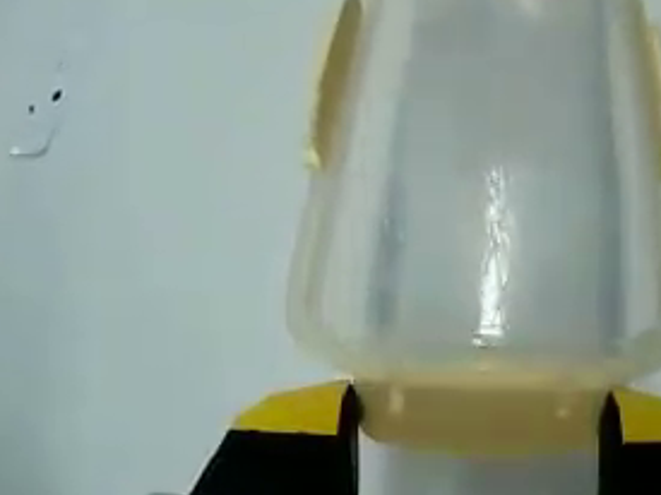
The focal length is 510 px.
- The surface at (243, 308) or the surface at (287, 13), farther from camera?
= surface at (287, 13)
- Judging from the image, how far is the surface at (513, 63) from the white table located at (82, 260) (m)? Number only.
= 0.285
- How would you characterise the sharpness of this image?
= The image is rather soft and slightly blurry.
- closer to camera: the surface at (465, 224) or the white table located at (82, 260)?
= surface at (465, 224)
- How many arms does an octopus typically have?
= An octopus typically has eight arms.
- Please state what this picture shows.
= The picture shows a translucent, pale plastic-looking object close to the camera, positioned between two black and yellow gripper fingers above a plain pale surface.
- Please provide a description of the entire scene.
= A large translucent object with yellowish edges occupies the right side of the view, with a bright reflection running down its surface. Black and yellow gripper fingers appear at the bottom, on either side of its lower end. The background is a plain pale surface with a few small dark marks towards the upper left.
